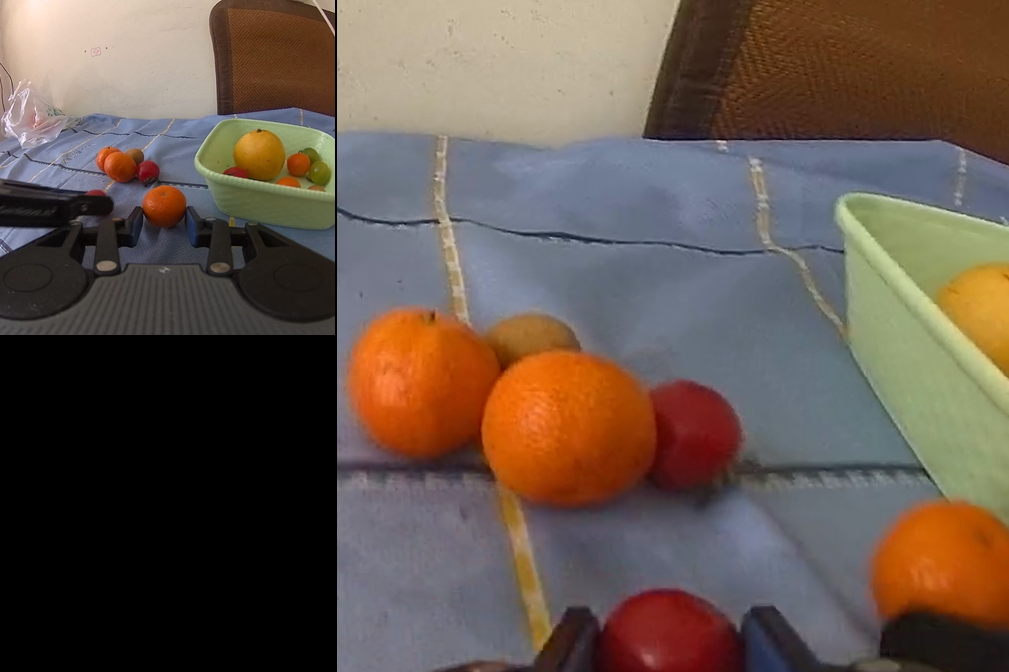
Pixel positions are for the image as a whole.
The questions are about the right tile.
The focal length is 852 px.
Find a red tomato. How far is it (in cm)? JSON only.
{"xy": [697, 434], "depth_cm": 21.3}
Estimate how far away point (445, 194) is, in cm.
36.7
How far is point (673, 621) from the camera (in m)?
0.143
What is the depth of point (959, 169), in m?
0.487
